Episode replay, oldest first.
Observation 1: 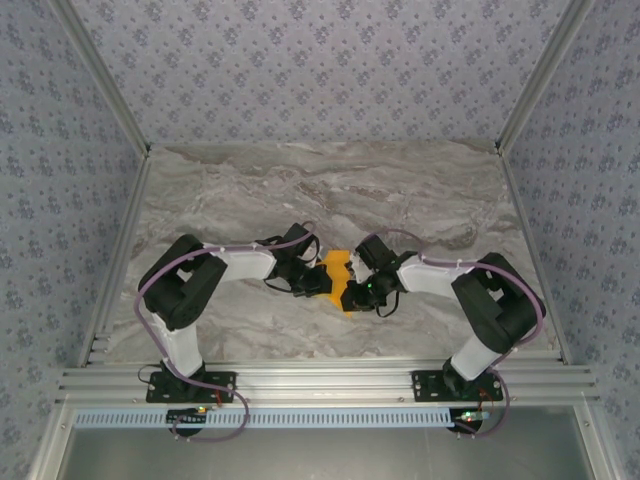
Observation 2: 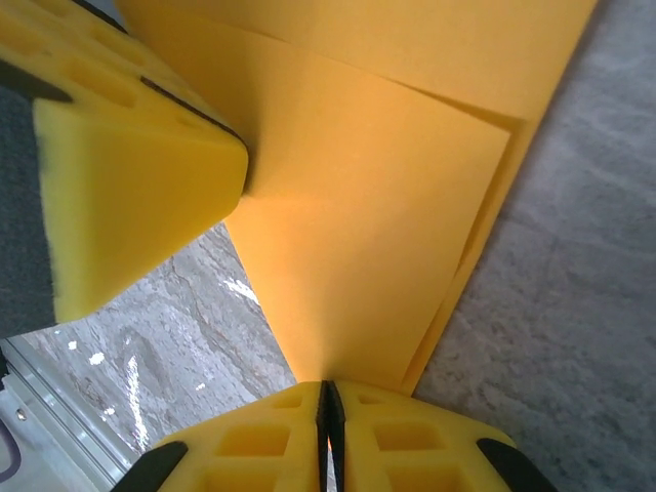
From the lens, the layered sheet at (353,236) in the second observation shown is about 74 millimetres away.
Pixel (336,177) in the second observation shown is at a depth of 72 millimetres.
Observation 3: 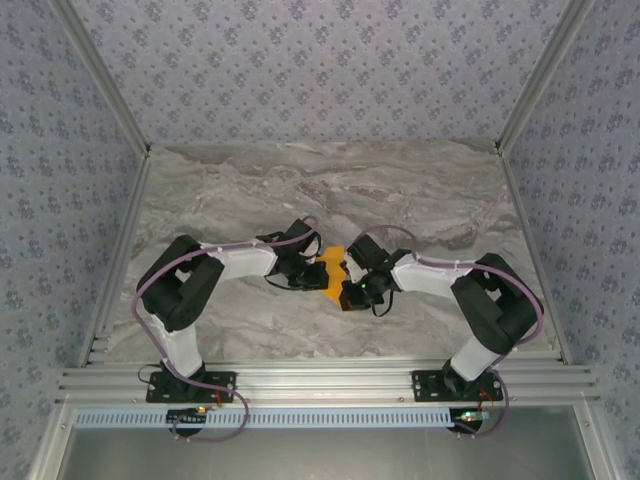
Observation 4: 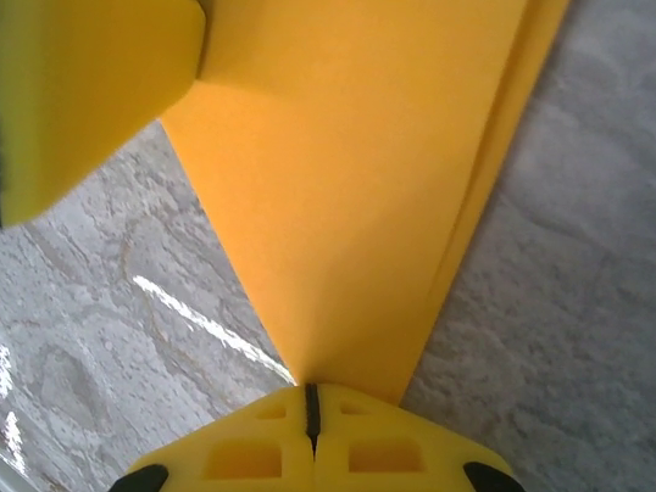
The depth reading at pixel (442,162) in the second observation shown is 61 millimetres.
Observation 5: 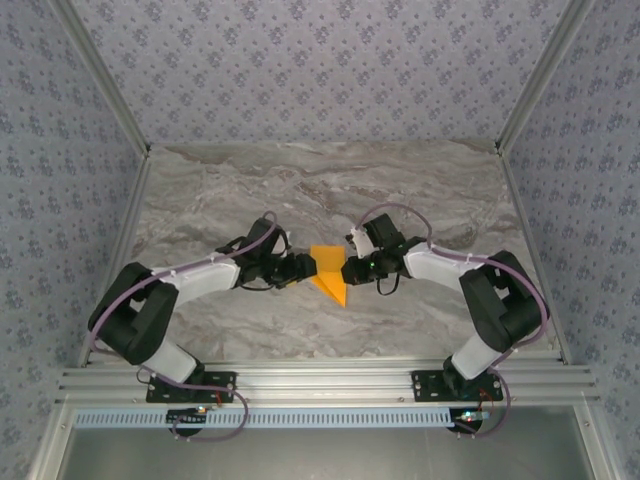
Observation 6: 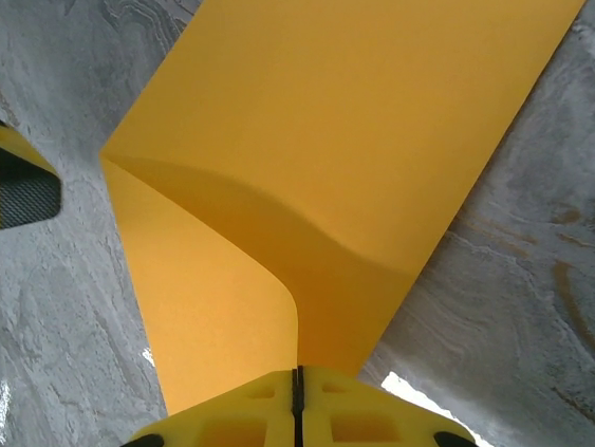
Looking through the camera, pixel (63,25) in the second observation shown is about 64 millimetres away.
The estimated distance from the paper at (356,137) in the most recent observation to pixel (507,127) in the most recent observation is 37 millimetres.
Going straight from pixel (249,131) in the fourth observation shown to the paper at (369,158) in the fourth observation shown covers 22 millimetres.
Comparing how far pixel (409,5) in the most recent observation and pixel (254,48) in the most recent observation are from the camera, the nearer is pixel (409,5) in the most recent observation.
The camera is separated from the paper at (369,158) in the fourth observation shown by 71 millimetres.
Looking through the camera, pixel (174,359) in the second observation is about 134 millimetres away.
